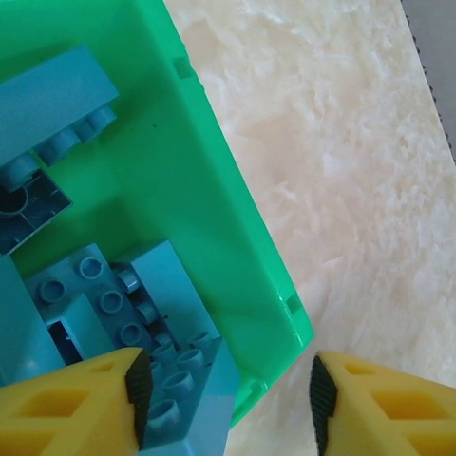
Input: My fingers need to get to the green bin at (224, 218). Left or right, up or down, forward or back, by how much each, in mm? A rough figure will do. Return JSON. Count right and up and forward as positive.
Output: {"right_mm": -2, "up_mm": 18, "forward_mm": 50}
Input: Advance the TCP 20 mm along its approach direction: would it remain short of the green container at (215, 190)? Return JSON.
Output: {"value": true}
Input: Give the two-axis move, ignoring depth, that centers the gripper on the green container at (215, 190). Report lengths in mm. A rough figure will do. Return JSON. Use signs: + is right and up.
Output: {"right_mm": -5, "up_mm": 29}
